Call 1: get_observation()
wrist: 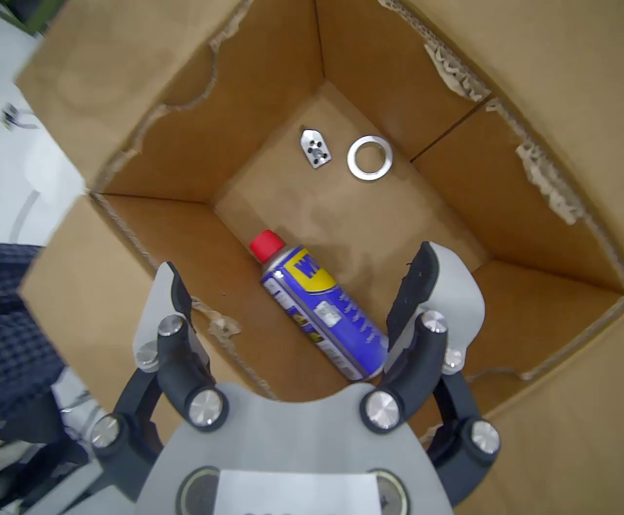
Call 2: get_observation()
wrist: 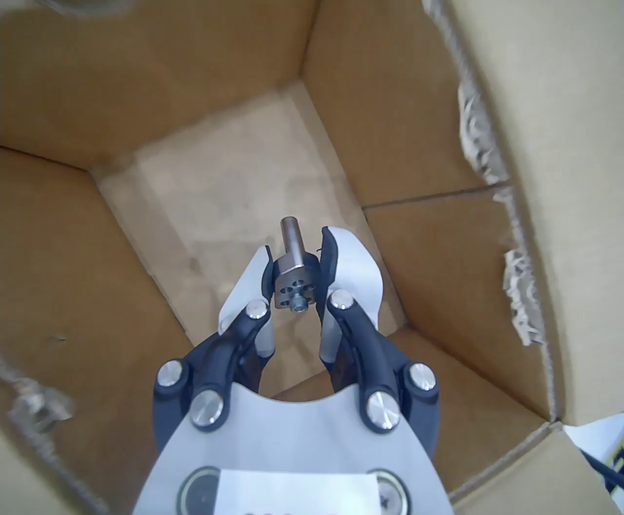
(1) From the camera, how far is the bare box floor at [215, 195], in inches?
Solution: 8.6
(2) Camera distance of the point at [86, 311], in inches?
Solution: 4.9
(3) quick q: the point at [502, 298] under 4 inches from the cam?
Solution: no
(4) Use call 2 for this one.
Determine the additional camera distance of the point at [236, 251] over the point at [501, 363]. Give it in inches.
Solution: 2.6
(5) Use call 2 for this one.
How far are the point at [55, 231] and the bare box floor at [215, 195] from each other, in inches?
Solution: 4.7
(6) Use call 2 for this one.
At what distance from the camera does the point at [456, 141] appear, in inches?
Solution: 4.7
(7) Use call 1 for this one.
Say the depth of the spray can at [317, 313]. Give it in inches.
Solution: 9.2
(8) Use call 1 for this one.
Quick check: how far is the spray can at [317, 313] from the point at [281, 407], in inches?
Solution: 7.1
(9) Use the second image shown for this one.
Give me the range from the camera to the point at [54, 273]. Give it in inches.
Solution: 4.5
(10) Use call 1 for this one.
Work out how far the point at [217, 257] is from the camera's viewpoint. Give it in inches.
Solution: 9.3
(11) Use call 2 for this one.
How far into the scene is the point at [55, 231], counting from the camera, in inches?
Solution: 4.9
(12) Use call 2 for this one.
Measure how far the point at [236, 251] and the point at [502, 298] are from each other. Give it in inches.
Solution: 8.5
